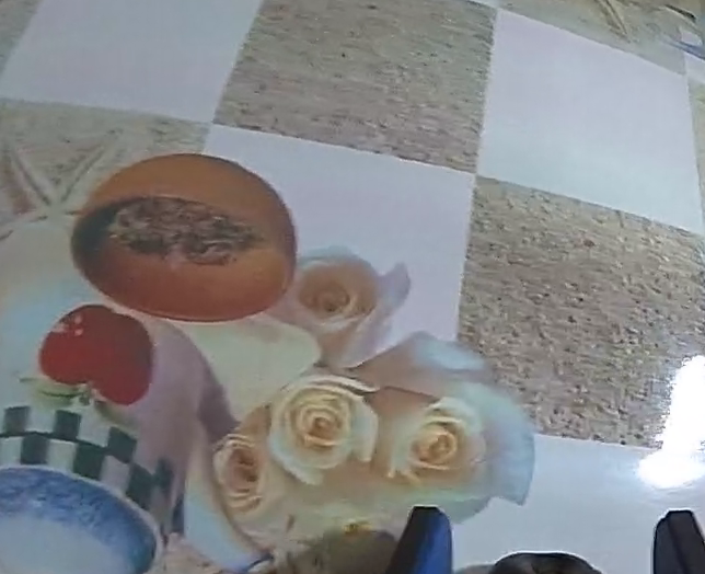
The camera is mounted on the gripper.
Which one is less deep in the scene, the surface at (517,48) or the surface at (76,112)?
The surface at (76,112).
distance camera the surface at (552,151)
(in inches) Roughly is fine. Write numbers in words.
Seven inches.
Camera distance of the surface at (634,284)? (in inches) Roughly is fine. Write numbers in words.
Six inches.
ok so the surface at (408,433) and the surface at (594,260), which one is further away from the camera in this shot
The surface at (594,260).
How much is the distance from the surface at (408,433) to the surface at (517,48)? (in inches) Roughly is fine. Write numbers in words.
Five inches.
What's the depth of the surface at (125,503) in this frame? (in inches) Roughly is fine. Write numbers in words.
Five inches.
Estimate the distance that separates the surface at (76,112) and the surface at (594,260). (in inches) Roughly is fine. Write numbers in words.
Five inches.
